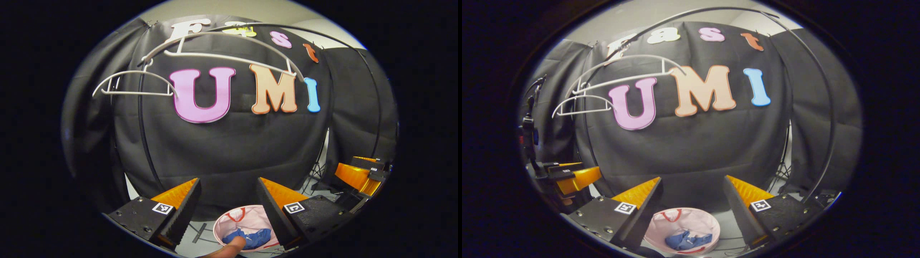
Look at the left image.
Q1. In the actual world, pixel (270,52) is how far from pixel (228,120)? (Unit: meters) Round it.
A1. 0.56 m

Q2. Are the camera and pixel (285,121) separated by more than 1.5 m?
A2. No

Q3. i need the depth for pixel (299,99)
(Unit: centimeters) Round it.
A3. 60 cm

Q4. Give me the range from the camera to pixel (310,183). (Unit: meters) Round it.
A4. 1.03 m

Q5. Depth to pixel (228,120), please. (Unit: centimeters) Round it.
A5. 55 cm

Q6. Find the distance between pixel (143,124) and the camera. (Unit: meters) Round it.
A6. 0.34 m

